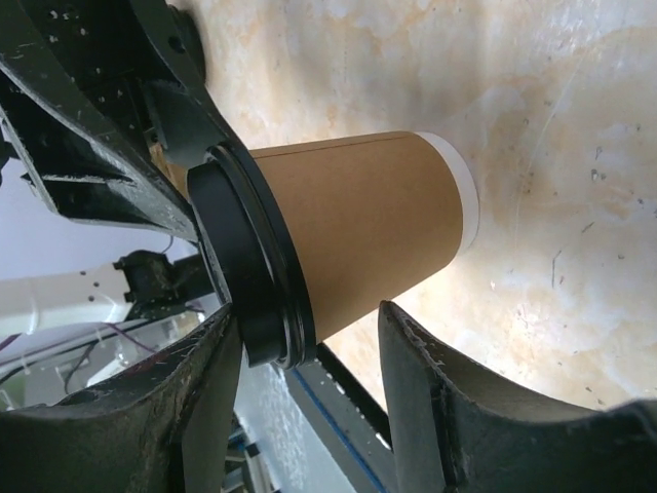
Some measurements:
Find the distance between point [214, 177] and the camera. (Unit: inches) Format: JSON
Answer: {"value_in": 5.5}
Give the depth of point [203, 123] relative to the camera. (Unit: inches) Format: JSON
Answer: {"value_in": 8.1}
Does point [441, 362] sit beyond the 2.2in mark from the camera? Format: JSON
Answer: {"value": true}
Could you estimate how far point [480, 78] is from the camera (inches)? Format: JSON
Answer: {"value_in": 6.4}
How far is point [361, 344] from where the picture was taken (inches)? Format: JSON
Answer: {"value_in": 12.9}
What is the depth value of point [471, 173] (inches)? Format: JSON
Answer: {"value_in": 7.1}
